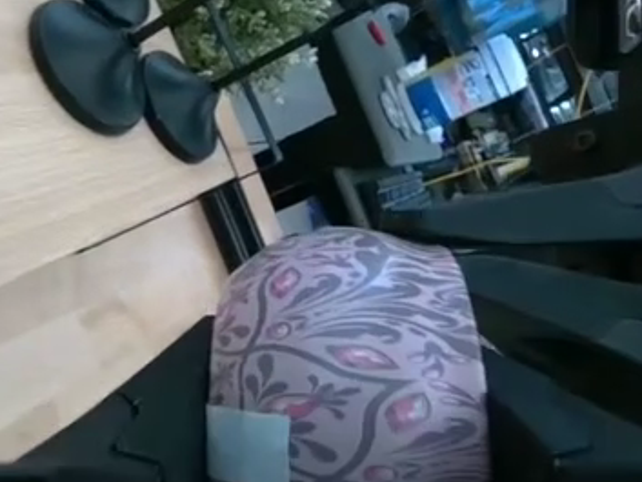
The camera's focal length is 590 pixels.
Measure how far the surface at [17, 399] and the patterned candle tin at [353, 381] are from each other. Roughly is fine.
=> about 0.33 metres
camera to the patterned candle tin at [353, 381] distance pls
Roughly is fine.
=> about 0.07 metres
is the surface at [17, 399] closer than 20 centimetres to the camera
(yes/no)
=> no
